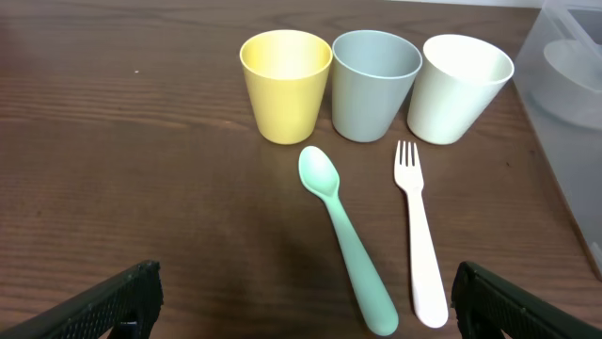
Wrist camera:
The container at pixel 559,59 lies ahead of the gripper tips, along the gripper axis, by 23.2cm.
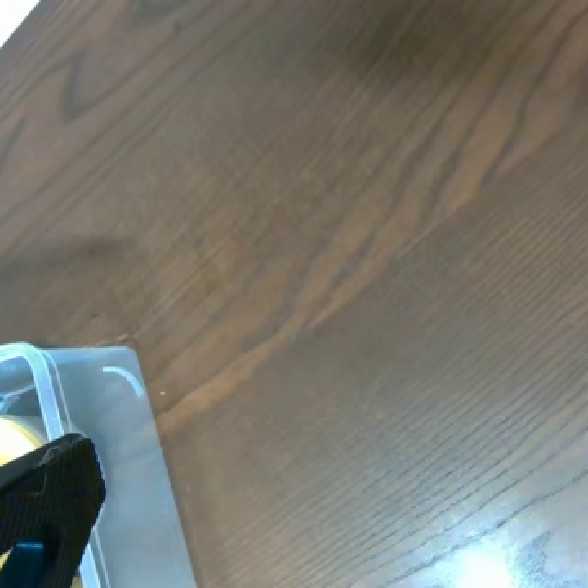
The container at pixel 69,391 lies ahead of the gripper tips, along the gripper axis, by 18.3cm.
